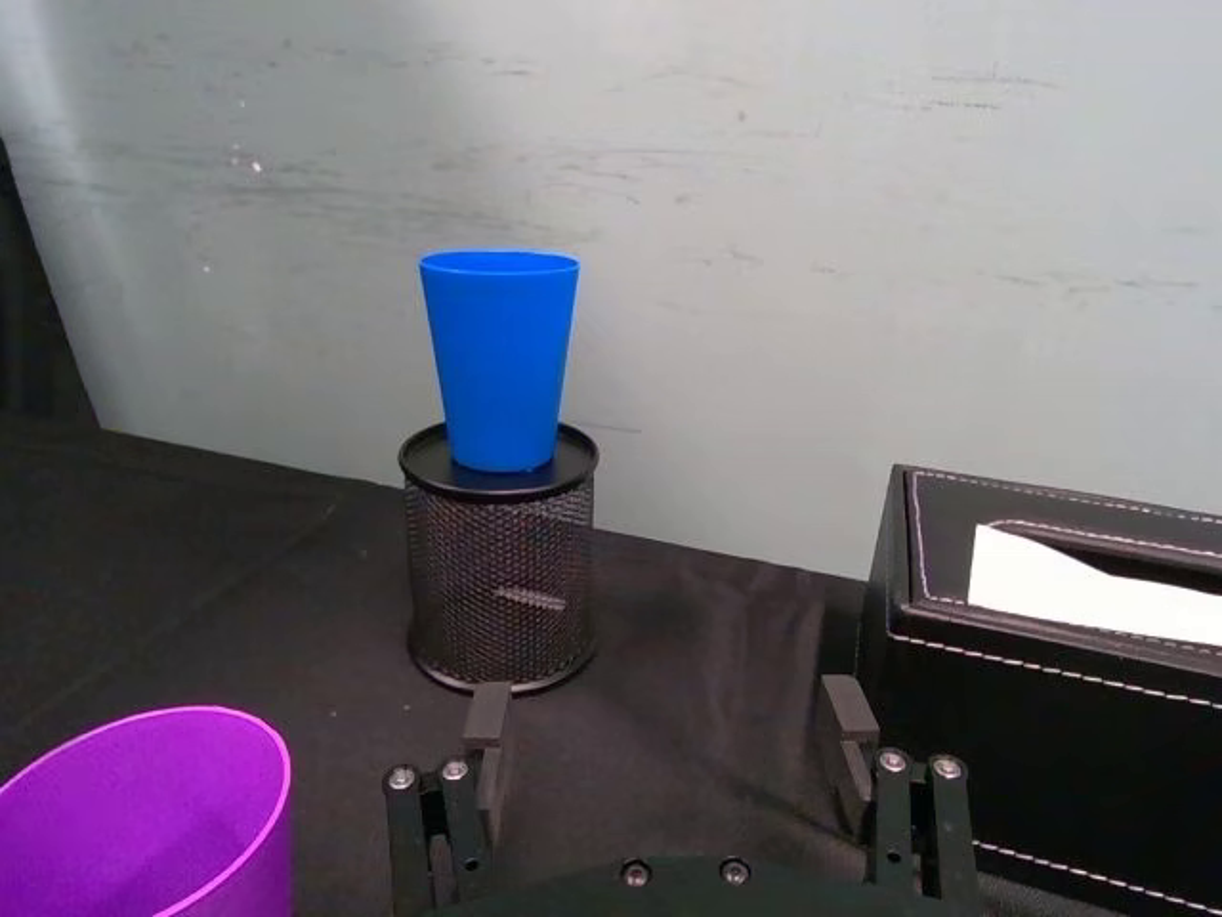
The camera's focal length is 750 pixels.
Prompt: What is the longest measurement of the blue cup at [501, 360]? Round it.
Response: I'd say 4 in.

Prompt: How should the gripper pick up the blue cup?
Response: Close the fingers gently around its sides and lift it straight up, so the cup isn't squashed and the mesh holder under it isn't knocked over.

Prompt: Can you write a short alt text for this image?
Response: A robot gripper faces a blue cup standing on a black mesh holder, with a purple cup and a black tissue box nearby on a dark cloth.

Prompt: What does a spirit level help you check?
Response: It shows whether a surface is truly horizontal or vertical.

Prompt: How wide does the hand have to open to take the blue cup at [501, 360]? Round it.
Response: It measures about 2 in.

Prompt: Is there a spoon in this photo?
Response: No, there is no spoon in view.

